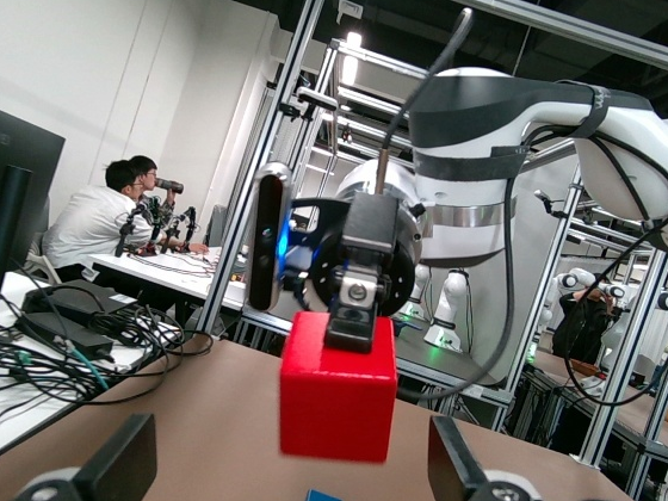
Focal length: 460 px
Measured in 3D, the distance from the surface at [113, 332] to the surface at [585, 490] is one hundred eighteen centimetres.
The depth of the surface at [226, 407] is ninety-one centimetres.
Of the surface at [523, 130] and the surface at [291, 103], nearest the camera position is the surface at [523, 130].
